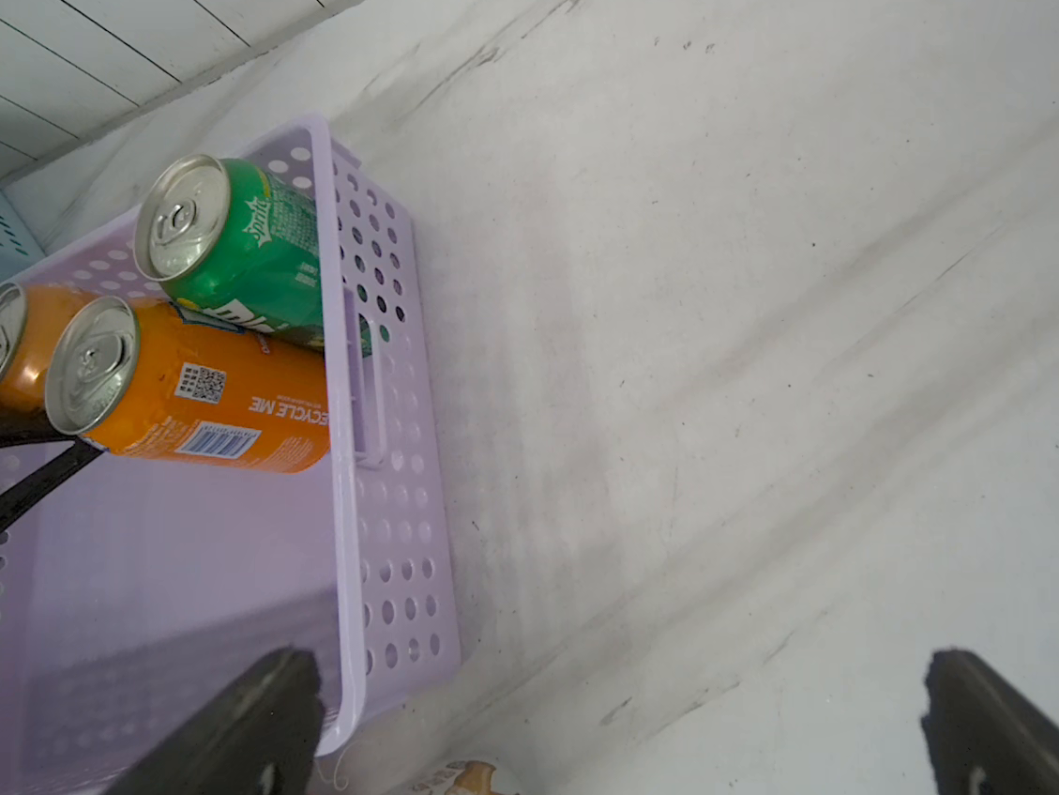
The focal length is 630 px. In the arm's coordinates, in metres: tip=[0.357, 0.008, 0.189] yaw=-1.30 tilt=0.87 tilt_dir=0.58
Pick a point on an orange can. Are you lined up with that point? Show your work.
Orange can: pixel (173, 385)
Spot straight below the gripper: (775, 618)
Offset right in the image ≈ -0.229 m
Offset up in the image ≈ 0.082 m
Image right, in the arm's axes = (cos(yaw), sin(yaw)) = (cos(-1.30), sin(-1.30)) = (0.267, -0.964)
Image up, in the arm's axes = (-sin(yaw), cos(yaw)) = (0.964, 0.267)
Move = offset right * image right + offset up * image up = -0.229 * (0.267, -0.964) + 0.082 * (0.964, 0.267) = (0.018, 0.243) m
Goal = tip + move = (0.357, 0.008) + (0.018, 0.243) = (0.375, 0.251) m
Length of the move = sqrt(0.018^2 + 0.243^2) = 0.244 m
Lined up (within 0.02 m)? 0.244 >= 0.02, so no
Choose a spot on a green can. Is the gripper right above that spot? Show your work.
Green can: pixel (229, 236)
Spot straight below the gripper: (775, 618)
Offset right in the image ≈ -0.197 m
Offset up in the image ≈ 0.135 m
Image right, in the arm's axes = (cos(yaw), sin(yaw)) = (cos(-1.30), sin(-1.30)) = (0.267, -0.964)
Image up, in the arm's axes = (-sin(yaw), cos(yaw)) = (0.964, 0.267)
Move = offset right * image right + offset up * image up = -0.197 * (0.267, -0.964) + 0.135 * (0.964, 0.267) = (0.078, 0.226) m
Goal = tip + move = (0.357, 0.008) + (0.078, 0.226) = (0.435, 0.234) m
Length of the move = sqrt(0.078^2 + 0.226^2) = 0.239 m
Lined up (within 0.02 m)? 0.239 >= 0.02, so no
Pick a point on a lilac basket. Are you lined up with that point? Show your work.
Lilac basket: pixel (167, 569)
Spot straight below the gripper: (775, 618)
Offset right in the image ≈ -0.348 m
Offset up in the image ≈ 0.016 m
Image right, in the arm's axes = (cos(yaw), sin(yaw)) = (cos(-1.30), sin(-1.30)) = (0.267, -0.964)
Image up, in the arm's axes = (-sin(yaw), cos(yaw)) = (0.964, 0.267)
Move = offset right * image right + offset up * image up = -0.348 * (0.267, -0.964) + 0.016 * (0.964, 0.267) = (-0.077, 0.340) m
Goal = tip + move = (0.357, 0.008) + (-0.077, 0.340) = (0.280, 0.348) m
Length of the move = sqrt((-0.077)^2 + 0.340^2) = 0.349 m
Lined up (within 0.02 m)? 0.349 >= 0.02, so no
